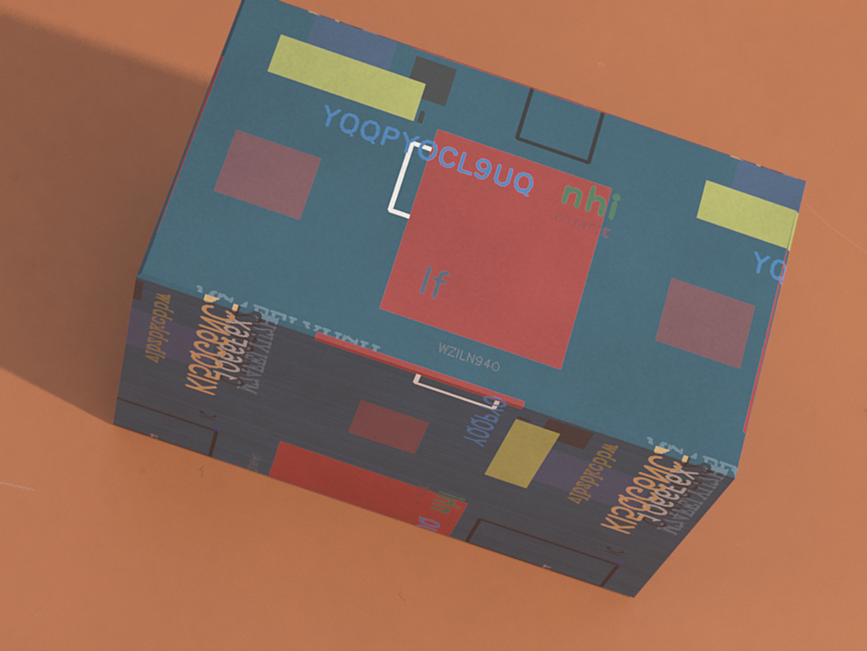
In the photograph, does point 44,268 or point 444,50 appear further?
point 444,50

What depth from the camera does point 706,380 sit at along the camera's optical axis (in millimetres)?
451

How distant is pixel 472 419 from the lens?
454 millimetres

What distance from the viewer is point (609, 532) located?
1.586 feet

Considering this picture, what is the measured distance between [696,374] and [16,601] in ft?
0.487

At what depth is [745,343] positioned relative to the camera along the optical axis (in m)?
0.456

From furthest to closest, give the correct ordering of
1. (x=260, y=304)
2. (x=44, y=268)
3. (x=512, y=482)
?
(x=44, y=268) > (x=512, y=482) > (x=260, y=304)

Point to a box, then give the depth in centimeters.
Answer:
(456,299), 44.8 centimeters

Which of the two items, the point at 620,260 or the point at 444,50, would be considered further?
the point at 444,50

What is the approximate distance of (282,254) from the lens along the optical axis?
1.462ft

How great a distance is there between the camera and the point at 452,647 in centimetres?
50.1

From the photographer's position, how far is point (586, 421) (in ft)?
1.453

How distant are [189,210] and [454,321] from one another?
54 millimetres

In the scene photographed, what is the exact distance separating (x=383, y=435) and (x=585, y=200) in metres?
0.062

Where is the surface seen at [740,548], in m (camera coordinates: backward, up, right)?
(-0.522, -0.049, 0.068)

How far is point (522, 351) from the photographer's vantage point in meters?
0.446

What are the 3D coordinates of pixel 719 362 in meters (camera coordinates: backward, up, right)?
(-0.453, -0.007, 0.055)

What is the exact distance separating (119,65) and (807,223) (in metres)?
0.165
